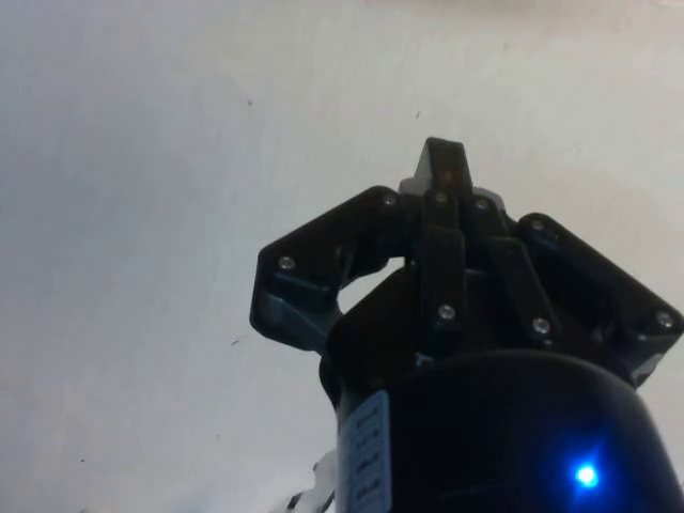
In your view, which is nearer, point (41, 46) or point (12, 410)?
point (41, 46)

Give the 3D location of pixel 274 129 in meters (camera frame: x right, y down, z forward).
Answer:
(-0.049, -0.098, 0.460)

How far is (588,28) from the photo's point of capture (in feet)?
1.440

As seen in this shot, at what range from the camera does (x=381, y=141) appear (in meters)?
0.471

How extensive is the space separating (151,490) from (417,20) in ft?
1.699

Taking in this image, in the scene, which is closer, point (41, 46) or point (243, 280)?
point (41, 46)

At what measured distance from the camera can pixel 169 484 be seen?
665 mm

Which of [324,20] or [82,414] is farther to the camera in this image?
[82,414]

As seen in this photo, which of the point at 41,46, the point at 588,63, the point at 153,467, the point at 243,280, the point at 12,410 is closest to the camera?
the point at 41,46

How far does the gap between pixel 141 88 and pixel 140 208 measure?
0.092 meters

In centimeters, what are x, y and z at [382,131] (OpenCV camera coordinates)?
(2.7, -9.8, 46.8)

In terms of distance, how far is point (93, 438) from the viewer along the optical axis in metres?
0.618

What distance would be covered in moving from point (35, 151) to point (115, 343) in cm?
17.8

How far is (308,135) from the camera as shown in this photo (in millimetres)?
464

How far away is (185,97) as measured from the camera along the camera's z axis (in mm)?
442

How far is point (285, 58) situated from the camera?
1.419 feet

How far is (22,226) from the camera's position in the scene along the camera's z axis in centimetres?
48.6

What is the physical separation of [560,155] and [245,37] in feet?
0.804

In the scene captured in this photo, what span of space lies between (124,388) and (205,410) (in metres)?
0.076

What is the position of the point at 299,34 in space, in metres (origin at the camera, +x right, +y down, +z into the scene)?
(-0.029, -0.152, 0.425)

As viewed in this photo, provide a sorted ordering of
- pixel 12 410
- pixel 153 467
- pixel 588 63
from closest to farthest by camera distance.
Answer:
pixel 588 63, pixel 12 410, pixel 153 467

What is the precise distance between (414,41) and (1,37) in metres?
0.263

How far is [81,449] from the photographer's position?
624 mm
